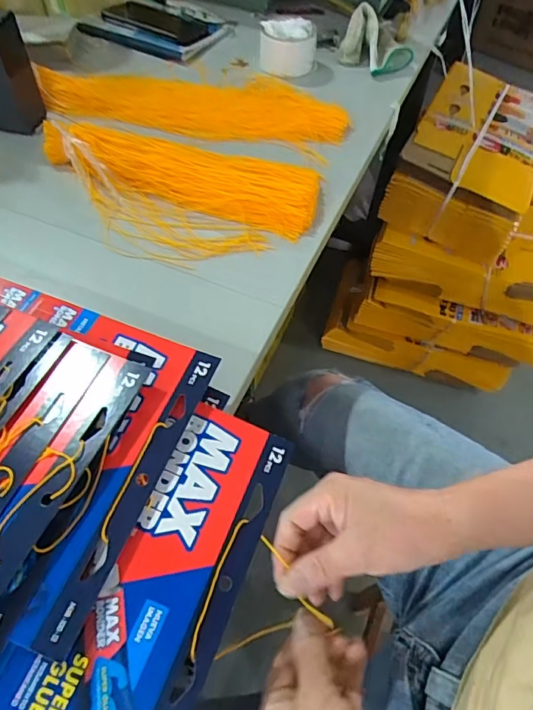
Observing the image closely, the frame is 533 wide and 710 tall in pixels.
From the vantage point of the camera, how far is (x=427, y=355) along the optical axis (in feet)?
3.94

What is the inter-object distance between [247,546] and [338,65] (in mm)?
697

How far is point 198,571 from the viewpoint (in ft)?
1.05

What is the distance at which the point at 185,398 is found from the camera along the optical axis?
0.38 metres

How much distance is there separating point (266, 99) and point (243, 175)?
0.628 feet

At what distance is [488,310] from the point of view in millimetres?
1077

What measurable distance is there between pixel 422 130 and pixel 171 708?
1.03m

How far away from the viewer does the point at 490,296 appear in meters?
1.04

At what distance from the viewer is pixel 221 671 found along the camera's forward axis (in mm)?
827

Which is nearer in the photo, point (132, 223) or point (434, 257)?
point (132, 223)

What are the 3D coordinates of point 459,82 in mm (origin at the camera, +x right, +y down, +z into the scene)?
(422, -595, 1053)

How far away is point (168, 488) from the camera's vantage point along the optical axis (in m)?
0.34

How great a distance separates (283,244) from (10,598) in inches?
15.55

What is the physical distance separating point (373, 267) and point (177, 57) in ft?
1.88

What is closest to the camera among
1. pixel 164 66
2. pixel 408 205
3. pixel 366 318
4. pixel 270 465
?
pixel 270 465

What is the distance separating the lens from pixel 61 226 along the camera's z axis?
0.53 metres

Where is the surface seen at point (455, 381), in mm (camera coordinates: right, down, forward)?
(488, 67, 1247)

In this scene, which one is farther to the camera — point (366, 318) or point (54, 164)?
point (366, 318)

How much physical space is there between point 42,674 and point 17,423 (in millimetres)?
155

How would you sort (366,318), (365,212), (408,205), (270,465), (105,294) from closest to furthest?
(270,465) < (105,294) < (408,205) < (366,318) < (365,212)

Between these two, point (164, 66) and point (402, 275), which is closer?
point (164, 66)

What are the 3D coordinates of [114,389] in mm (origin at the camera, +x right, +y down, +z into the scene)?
(-112, 25, 355)

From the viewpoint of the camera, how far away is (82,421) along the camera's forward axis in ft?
1.12
